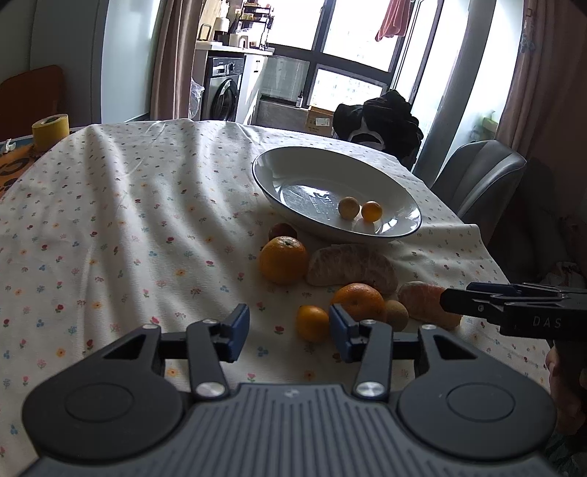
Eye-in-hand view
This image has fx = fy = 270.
1. Okay, the point at x=498, y=217 versus the peeled pale fruit near x=351, y=265: which one's closer to the camera?
peeled pale fruit near x=351, y=265
2. Okay, the larger orange near x=358, y=302 versus the cloth-covered counter near x=121, y=227: which one's closer to the camera?
larger orange
3. Okay, the white bowl near x=294, y=165 versus the small mandarin near x=313, y=324: which one's closer to the camera?
small mandarin
4. Okay, the point at x=137, y=101 versus the small brown fruit near x=396, y=315: which one's closer to the camera?
small brown fruit near x=396, y=315
5. Okay, the point at x=105, y=336 versus the point at x=478, y=70: which one's closer to the camera?
point at x=105, y=336
6. Okay, the point at x=458, y=123 versus the point at x=418, y=383: which one's closer to the camera?
point at x=418, y=383
7. What distance is there between the small mandarin near x=313, y=324 and the cloth-covered counter near x=121, y=227 (cm)? Digits only.
18.3
8. the camera and the point at x=386, y=104 more than 50 cm apart? Answer yes or no.
yes
